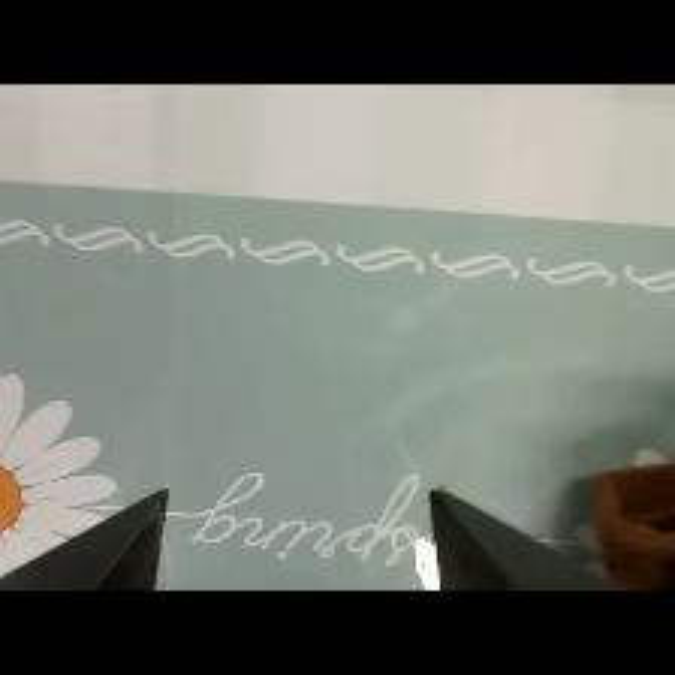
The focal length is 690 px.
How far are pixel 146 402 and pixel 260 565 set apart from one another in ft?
0.296

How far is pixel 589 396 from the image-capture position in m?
0.273

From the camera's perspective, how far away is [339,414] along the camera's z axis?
0.283 metres

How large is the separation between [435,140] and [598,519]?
0.156 m

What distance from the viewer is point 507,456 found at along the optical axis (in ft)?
0.932

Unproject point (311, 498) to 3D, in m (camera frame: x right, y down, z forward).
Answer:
(0.008, 0.053, 0.297)

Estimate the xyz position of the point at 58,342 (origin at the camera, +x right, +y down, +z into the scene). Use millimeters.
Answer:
(-95, -14, 282)

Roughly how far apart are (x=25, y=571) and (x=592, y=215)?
0.220 metres

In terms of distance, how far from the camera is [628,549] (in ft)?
0.837

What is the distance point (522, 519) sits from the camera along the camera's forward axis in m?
0.293

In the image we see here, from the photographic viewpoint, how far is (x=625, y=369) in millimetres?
268

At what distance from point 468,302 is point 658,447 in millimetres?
98

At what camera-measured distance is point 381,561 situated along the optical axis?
12.00 inches

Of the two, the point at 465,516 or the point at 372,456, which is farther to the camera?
the point at 372,456

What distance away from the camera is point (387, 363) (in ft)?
0.902

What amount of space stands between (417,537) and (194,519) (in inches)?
3.85

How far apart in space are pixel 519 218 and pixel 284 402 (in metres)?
0.114

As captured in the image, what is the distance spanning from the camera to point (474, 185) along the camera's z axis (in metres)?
0.251

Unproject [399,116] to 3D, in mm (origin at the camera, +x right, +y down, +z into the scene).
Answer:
(38, -92, 245)

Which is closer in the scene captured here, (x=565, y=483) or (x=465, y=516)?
(x=465, y=516)
